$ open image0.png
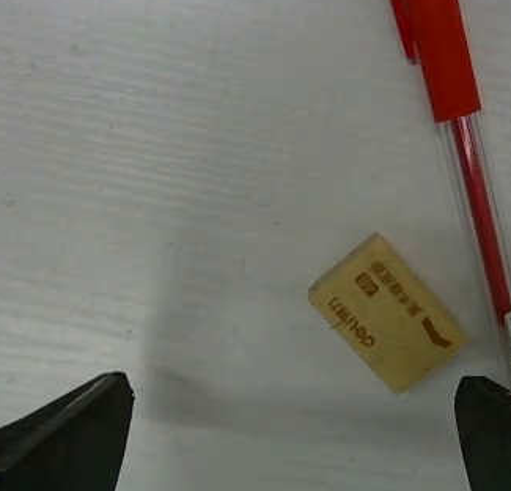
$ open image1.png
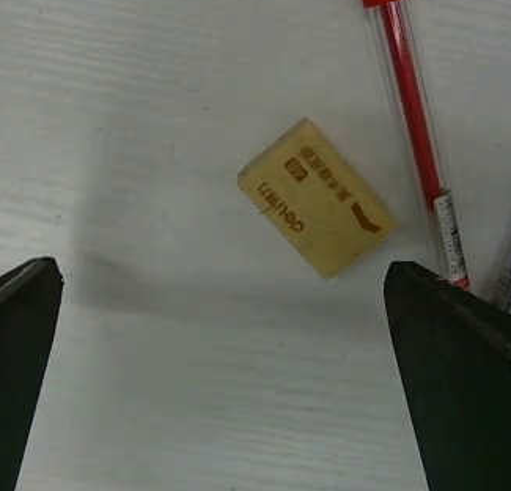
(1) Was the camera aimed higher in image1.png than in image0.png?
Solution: No
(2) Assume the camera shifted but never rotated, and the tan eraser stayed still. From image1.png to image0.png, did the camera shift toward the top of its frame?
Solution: Yes
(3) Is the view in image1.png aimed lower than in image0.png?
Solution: Yes
